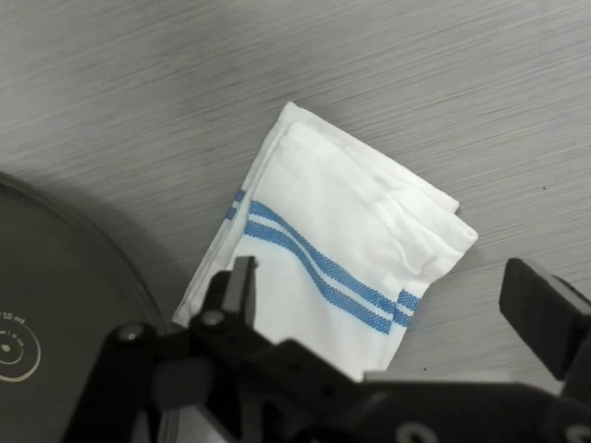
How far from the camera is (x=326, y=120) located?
0.30m

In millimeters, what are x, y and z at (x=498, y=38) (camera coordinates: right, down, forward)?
(123, -112, 276)

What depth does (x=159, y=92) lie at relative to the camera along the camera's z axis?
301 mm

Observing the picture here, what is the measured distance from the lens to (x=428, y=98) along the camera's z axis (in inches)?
11.35

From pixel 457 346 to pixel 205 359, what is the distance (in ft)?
0.88

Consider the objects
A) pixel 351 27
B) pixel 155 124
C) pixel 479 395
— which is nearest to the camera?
pixel 479 395

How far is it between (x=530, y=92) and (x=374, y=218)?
124 millimetres

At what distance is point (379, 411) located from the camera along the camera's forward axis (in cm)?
7.8

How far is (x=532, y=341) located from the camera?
0.14m

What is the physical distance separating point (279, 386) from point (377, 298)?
22.9 centimetres

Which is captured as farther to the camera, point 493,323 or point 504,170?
point 493,323

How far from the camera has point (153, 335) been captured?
0.362ft

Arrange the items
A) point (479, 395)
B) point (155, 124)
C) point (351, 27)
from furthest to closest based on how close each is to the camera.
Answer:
point (155, 124) > point (351, 27) > point (479, 395)

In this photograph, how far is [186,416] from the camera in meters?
0.37

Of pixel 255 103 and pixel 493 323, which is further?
pixel 493 323

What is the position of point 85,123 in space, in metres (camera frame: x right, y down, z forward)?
(-0.144, -0.067, 0.310)

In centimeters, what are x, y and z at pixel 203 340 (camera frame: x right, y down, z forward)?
(-2.2, 2.9, 11.0)

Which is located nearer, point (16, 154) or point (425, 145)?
point (425, 145)

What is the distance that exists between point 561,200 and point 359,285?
0.473ft

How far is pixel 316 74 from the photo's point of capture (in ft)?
0.95

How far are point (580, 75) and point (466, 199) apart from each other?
0.326ft

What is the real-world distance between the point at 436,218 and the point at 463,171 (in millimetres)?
38

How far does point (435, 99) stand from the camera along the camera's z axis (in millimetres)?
288
